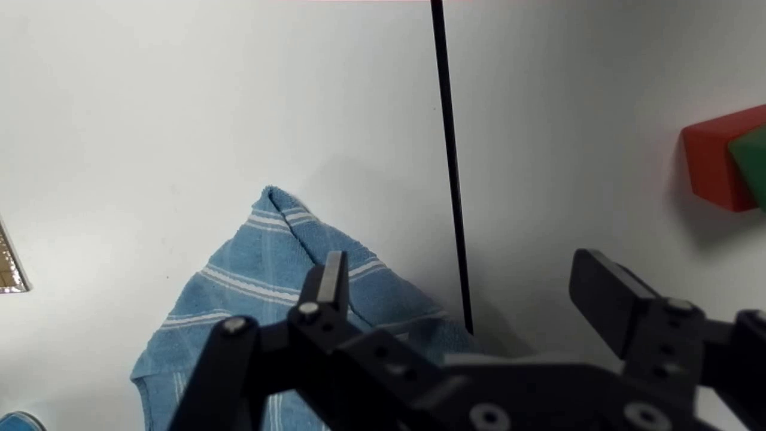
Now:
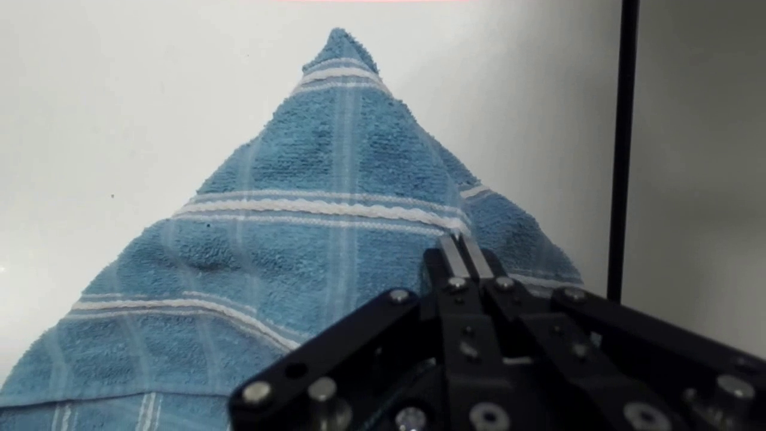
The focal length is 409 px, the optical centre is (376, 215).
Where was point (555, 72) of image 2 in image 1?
[410, 176]
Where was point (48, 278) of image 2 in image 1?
[146, 325]
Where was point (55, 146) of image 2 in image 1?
[122, 251]
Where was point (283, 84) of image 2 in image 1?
[248, 200]
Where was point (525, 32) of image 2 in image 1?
[387, 153]
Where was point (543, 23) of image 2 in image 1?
[397, 146]
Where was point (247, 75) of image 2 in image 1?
[224, 196]
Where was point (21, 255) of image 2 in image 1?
[126, 314]
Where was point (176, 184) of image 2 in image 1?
[202, 265]
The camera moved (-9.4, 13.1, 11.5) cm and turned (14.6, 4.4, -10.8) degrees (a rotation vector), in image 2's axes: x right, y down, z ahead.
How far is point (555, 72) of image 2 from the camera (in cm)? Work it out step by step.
Same point in image 1: (410, 176)
Lens distortion: small
With the camera's turn undone = (410, 176) rotated by (-14.6, -4.4, 10.8) degrees = (376, 284)
Disparity in y = 284 - 72 = 212 px
Pixels from centre = 284 - 215 = 69 px
Depth = (focal length * move down - pixels from centre * move ahead) / disparity = (409 * 13.1 - 69 * 11.5) / 212 = (5357.9 - 793.5) / 212 = 4564.4 / 212 = 21.5 cm
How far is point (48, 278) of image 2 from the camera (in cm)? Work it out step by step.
Same point in image 1: (146, 325)
Lens distortion: small
With the camera's turn undone = (146, 325) rotated by (-14.6, -4.4, 10.8) degrees = (47, 399)
Disparity in y = 399 - 278 = 121 px
Pixels from centre = 399 - 215 = 184 px
Depth = (focal length * move down - pixels from centre * move ahead) / disparity = (409 * 13.1 - 184 * 11.5) / 121 = (5357.9 - 2116) / 121 = 3241.9 / 121 = 26.8 cm
